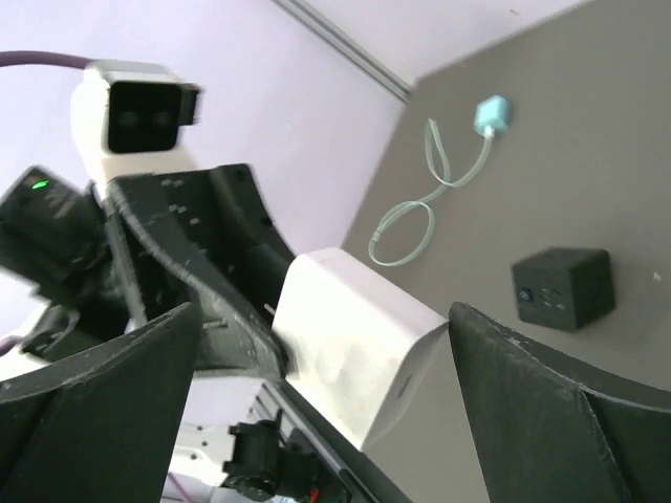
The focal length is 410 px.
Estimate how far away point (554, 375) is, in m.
0.084
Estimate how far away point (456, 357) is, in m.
0.141
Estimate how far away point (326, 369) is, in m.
0.147
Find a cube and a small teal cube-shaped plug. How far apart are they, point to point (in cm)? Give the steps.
Cube: pixel (564, 290), depth ≈ 34.1 cm
Small teal cube-shaped plug: pixel (493, 114), depth ≈ 59.6 cm
Offset across the image ≈ 23.8 cm
Depth offset = 59.6 - 34.1 = 25.5 cm
Total distance = √(offset across the image² + depth offset²) = √(23.8² + 25.5²) = 34.9 cm
